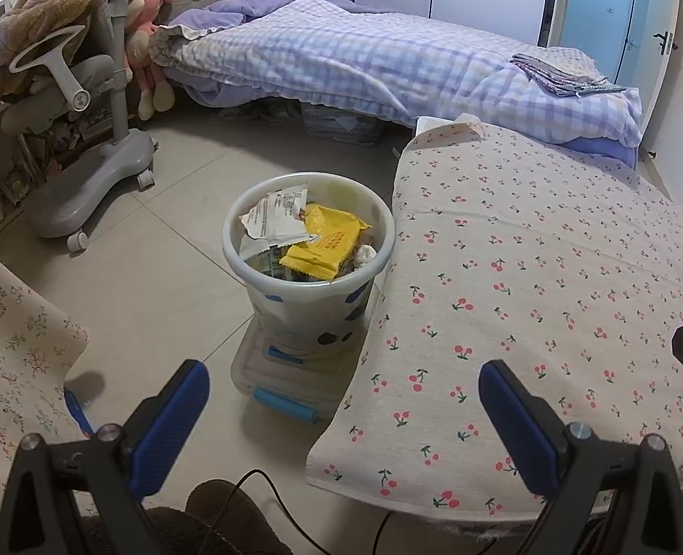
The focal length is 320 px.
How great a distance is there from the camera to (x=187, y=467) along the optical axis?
0.424 meters

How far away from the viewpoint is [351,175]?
95.0 centimetres

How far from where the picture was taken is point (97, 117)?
1066mm

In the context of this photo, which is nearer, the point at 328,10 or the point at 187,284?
the point at 187,284

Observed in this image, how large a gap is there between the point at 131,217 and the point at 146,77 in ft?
2.691

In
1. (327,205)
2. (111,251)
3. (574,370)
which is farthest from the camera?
(111,251)

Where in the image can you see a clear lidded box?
(280, 381)

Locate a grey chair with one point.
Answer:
[96, 74]

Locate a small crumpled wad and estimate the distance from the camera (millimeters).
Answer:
[364,255], 334 millimeters

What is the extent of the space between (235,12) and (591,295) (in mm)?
1530

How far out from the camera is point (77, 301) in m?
0.617

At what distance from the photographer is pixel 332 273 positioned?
0.962 ft

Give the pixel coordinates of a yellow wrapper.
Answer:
(328, 250)

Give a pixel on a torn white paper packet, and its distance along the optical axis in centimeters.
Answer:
(272, 215), 34.1 centimeters

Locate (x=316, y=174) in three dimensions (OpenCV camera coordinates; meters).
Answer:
(-0.032, -0.130, 0.396)

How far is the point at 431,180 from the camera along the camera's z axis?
15.49 inches

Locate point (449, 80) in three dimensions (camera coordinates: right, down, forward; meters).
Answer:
(0.229, -0.419, 0.570)

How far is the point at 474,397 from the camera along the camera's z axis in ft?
0.669

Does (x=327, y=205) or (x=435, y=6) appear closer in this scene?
(x=327, y=205)

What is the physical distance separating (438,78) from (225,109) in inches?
39.15

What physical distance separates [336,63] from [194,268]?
60.3cm

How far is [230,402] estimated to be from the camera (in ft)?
1.664

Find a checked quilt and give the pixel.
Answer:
(357,68)
